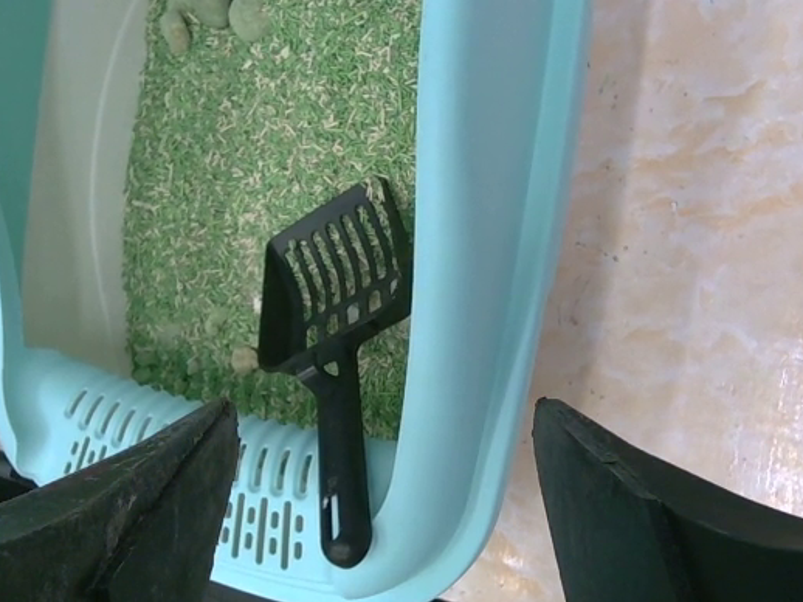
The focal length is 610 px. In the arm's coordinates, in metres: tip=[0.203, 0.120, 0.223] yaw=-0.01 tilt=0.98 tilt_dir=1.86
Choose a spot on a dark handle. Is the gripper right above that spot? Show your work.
Dark handle: at (348, 529)
Spot straight below the gripper: (503, 385)
Error right in the image ≈ -0.057 m
Error up in the image ≈ -0.060 m
Image right, in the arm's axes = (cos(yaw), sin(yaw)) = (cos(-0.01), sin(-0.01)) = (1.000, -0.010)
Image up, in the arm's axes = (-sin(yaw), cos(yaw)) = (0.010, 1.000)
Move = error right * image right + error up * image up = -0.057 * (1.000, -0.010) + (-0.060) * (0.010, 1.000) = (-0.058, -0.059) m
Target = tip + move = (0.203, 0.120) + (-0.058, -0.059) = (0.145, 0.061) m
Length of the move = sqrt((-0.058)^2 + (-0.059)^2) = 0.083 m
Lined up (within 0.02 m)? 0.083 >= 0.02, so no
